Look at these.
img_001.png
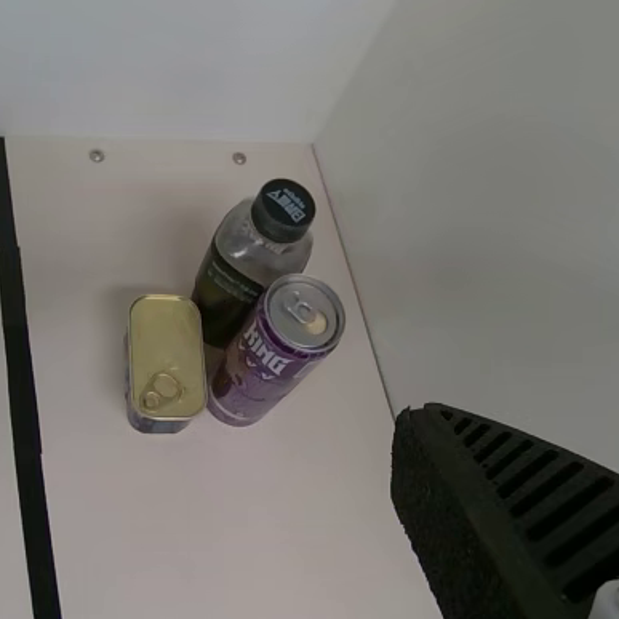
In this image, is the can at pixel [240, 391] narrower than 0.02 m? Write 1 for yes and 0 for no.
0
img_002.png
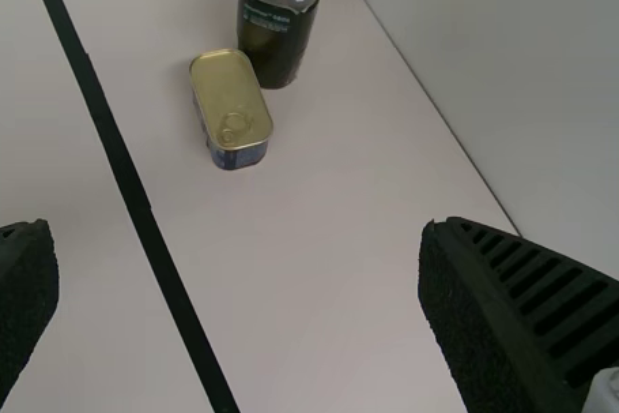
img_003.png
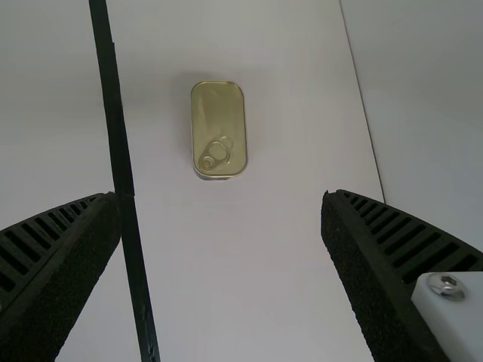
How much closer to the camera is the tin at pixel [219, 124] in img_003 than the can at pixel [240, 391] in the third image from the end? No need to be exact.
0.16 m
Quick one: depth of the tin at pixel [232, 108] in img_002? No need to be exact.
0.46 m
